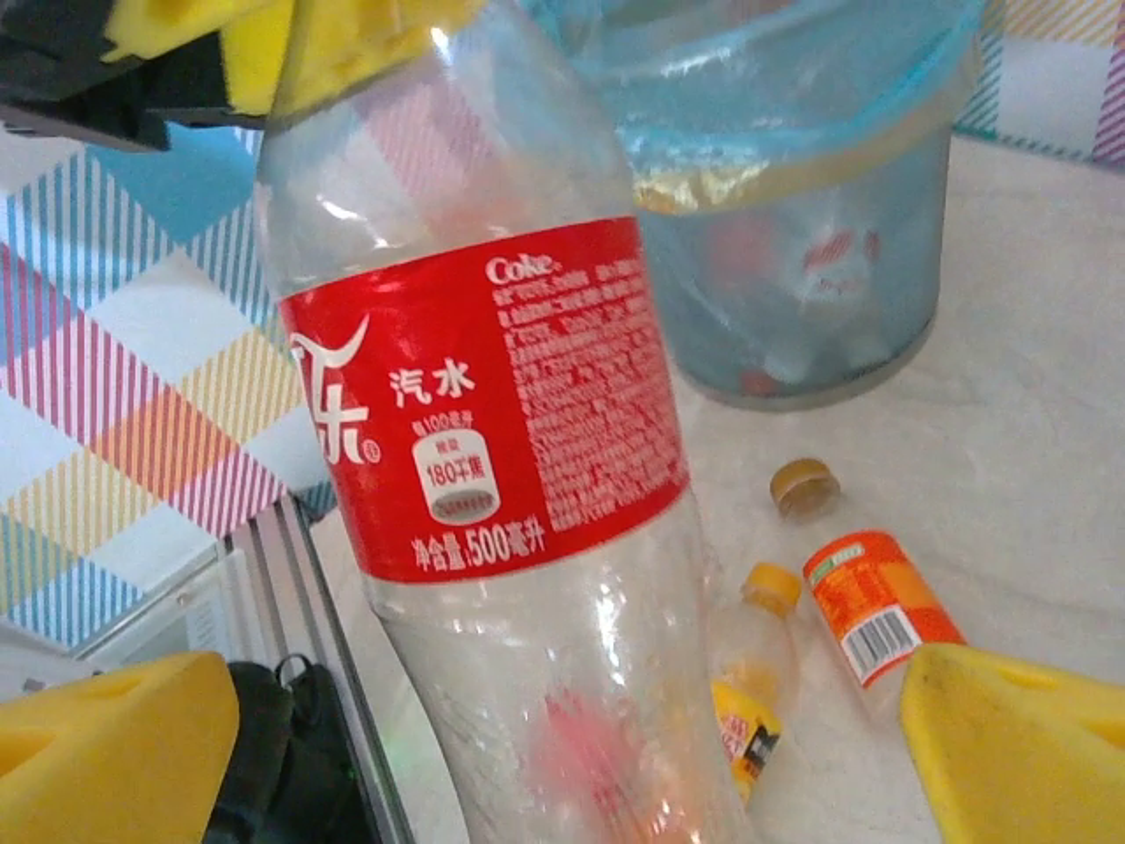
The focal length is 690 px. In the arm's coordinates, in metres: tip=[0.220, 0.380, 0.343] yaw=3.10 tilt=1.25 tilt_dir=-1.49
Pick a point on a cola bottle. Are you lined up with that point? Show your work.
Cola bottle: pixel (484, 405)
Going straight down, the gripper lands at: (586, 708)
Offset right in the image ≈ 0.000 m
Offset up in the image ≈ 0.025 m
Image right, in the arm's axes = (cos(yaw), sin(yaw)) = (cos(3.10), sin(3.10)) = (-0.999, 0.042)
Image up, in the arm's axes = (-sin(yaw), cos(yaw)) = (-0.042, -0.999)
Move = offset right * image right + offset up * image up = 0.000 * (-0.999, 0.042) + 0.025 * (-0.042, -0.999) = (-0.001, -0.025) m
Target = tip + move = (0.220, 0.380) + (-0.001, -0.025) = (0.219, 0.355) m
Distance to move = sqrt((-0.001)^2 + (-0.025)^2) = 0.025 m
Lined up (within 0.02 m)? 0.025 >= 0.02, so no
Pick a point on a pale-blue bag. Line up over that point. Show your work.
Pale-blue bag: pixel (756, 71)
Going straight down, the gripper lands at: (586, 708)
Offset right in the image ≈ 0.074 m
Offset up in the image ≈ 0.279 m
Image right, in the arm's axes = (cos(yaw), sin(yaw)) = (cos(3.10), sin(3.10)) = (-0.999, 0.042)
Image up, in the arm's axes = (-sin(yaw), cos(yaw)) = (-0.042, -0.999)
Move = offset right * image right + offset up * image up = 0.074 * (-0.999, 0.042) + 0.279 * (-0.042, -0.999) = (-0.086, -0.276) m
Target = tip + move = (0.220, 0.380) + (-0.086, -0.276) = (0.134, 0.104) m
Distance to move = sqrt((-0.086)^2 + (-0.276)^2) = 0.289 m
Lined up before moving (within 0.02 m)? 0.289 >= 0.02, so no
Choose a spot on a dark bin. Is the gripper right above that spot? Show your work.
Dark bin: pixel (827, 299)
Going straight down, the gripper lands at: (586, 708)
Offset right in the image ≈ 0.096 m
Offset up in the image ≈ 0.310 m
Image right, in the arm's axes = (cos(yaw), sin(yaw)) = (cos(3.10), sin(3.10)) = (-0.999, 0.042)
Image up, in the arm's axes = (-sin(yaw), cos(yaw)) = (-0.042, -0.999)
Move = offset right * image right + offset up * image up = 0.096 * (-0.999, 0.042) + 0.310 * (-0.042, -0.999) = (-0.109, -0.306) m
Target = tip + move = (0.220, 0.380) + (-0.109, -0.306) = (0.111, 0.074) m
Distance to move = sqrt((-0.109)^2 + (-0.306)^2) = 0.325 m
Lined up (within 0.02 m)? 0.325 >= 0.02, so no
